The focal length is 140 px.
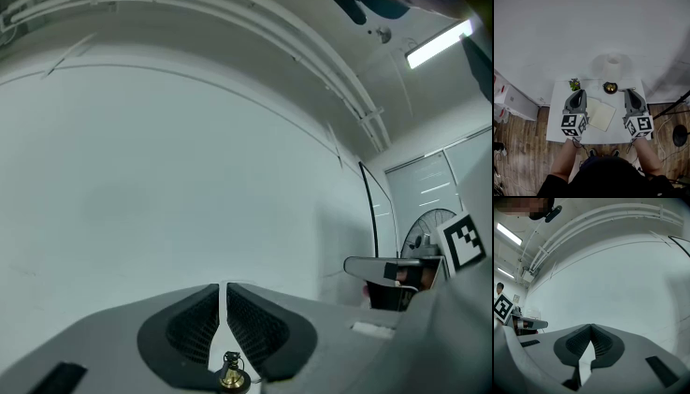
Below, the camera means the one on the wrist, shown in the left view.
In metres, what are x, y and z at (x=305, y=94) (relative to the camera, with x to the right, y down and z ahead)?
(0.892, -1.490, 1.791)

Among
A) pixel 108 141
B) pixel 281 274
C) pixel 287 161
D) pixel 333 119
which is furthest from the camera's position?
pixel 333 119

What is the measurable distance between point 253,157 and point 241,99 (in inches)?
19.35

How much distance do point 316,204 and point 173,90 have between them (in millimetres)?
1105

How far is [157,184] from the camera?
1.443 ft

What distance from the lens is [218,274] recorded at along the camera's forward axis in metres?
0.452

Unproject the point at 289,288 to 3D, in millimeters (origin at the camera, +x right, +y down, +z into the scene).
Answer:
(222, 435, 596)

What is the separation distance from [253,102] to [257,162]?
1.806 ft

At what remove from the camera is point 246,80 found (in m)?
1.073

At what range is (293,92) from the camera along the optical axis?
1545 mm

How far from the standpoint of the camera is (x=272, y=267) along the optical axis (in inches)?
22.92

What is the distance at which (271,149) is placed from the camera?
2.761ft

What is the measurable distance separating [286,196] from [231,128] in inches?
18.46

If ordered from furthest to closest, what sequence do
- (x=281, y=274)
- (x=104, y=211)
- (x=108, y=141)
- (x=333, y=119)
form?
(x=333, y=119), (x=281, y=274), (x=108, y=141), (x=104, y=211)

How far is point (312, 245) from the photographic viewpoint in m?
0.768

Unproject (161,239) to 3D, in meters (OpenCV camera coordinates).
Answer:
(-0.272, 0.135, 0.392)

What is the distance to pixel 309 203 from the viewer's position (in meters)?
0.867

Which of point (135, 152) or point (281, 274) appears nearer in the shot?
point (135, 152)

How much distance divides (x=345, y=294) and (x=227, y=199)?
46.58 inches

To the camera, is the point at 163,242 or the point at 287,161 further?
the point at 287,161

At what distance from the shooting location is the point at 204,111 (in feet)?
2.200

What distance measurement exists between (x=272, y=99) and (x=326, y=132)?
91.8 cm

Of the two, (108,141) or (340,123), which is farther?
(340,123)
